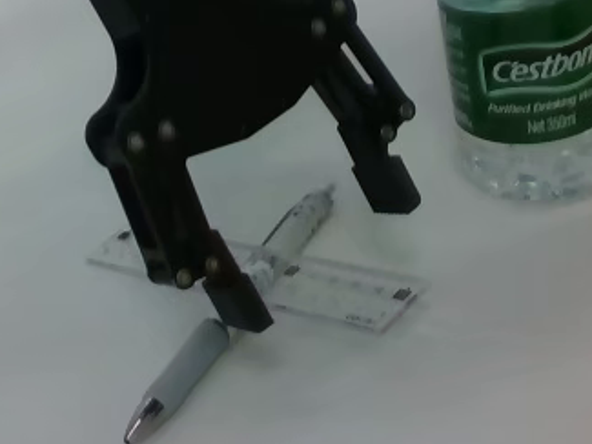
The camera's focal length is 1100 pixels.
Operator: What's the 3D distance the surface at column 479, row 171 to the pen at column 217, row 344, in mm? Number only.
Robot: 123
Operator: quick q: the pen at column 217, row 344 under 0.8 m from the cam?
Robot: Yes
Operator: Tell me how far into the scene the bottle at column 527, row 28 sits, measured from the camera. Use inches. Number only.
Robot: 14.6
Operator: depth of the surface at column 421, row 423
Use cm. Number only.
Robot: 33.8
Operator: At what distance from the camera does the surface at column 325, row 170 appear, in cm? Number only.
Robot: 47.1
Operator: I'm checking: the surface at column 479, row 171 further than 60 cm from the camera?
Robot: No
